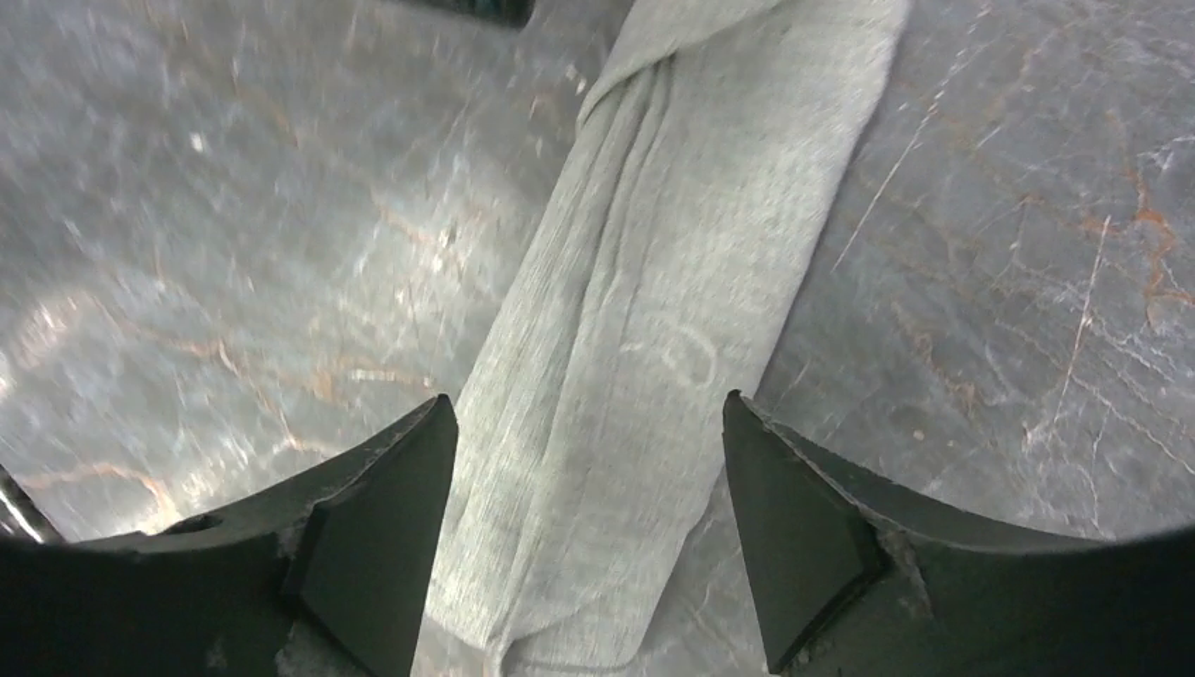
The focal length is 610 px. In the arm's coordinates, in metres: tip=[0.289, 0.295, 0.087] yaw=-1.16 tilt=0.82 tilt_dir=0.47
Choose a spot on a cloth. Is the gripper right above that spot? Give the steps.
Cloth: pixel (727, 106)
Going straight down, the gripper lands at: (601, 376)
Error right in the image ≈ 0.045 m
Error up in the image ≈ 0.095 m
Image right, in the arm's axes = (cos(yaw), sin(yaw)) = (cos(-1.16), sin(-1.16)) = (0.399, -0.917)
Image up, in the arm's axes = (-sin(yaw), cos(yaw)) = (0.917, 0.399)
Move = error right * image right + error up * image up = 0.045 * (0.399, -0.917) + 0.095 * (0.917, 0.399) = (0.105, -0.003) m
Goal = tip + move = (0.289, 0.295) + (0.105, -0.003) = (0.394, 0.292) m
Distance to move = sqrt(0.105^2 + (-0.003)^2) = 0.105 m
Lined up (within 0.02 m)? 0.105 >= 0.02, so no
